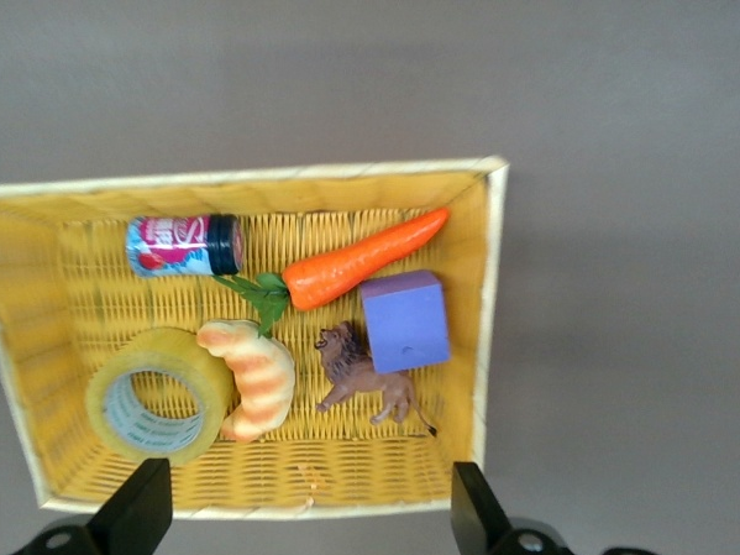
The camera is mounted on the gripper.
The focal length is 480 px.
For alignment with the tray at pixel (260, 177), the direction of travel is left.
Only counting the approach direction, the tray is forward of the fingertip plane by 0.174 m.
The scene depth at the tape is 0.450 m.
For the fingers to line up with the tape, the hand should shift 0.166 m to the left.
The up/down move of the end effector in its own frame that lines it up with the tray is 0.122 m up.
